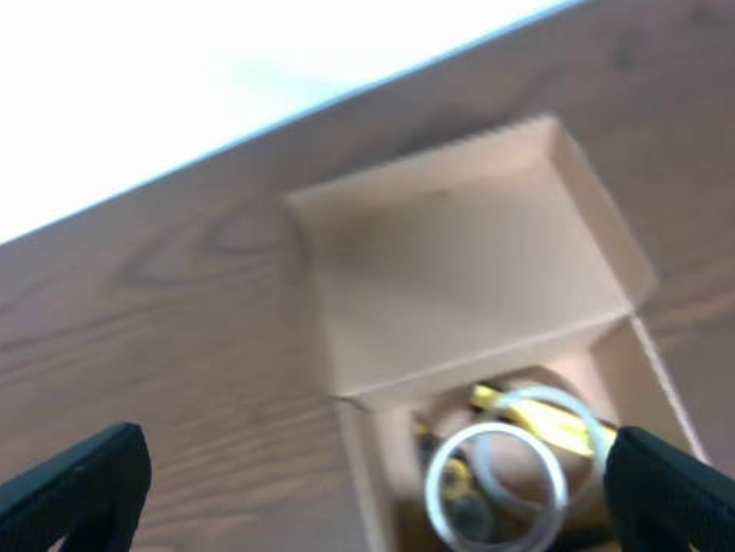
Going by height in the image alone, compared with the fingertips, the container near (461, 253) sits higher.
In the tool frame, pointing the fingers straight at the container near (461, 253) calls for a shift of 60 millimetres to the right and 63 millimetres down.
